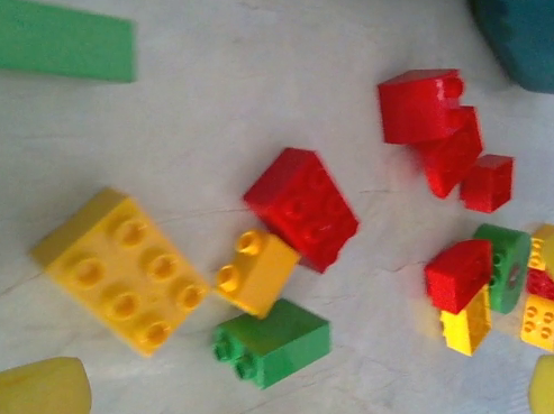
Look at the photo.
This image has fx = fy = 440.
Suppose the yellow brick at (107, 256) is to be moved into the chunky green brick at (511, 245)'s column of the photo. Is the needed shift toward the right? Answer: yes
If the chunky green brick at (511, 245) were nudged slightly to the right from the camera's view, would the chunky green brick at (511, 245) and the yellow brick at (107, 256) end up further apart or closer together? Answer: further apart
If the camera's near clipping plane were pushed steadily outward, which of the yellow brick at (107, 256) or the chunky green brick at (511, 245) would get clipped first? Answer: the yellow brick
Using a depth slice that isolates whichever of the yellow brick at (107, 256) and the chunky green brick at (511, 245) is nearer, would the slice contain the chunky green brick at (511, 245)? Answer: no
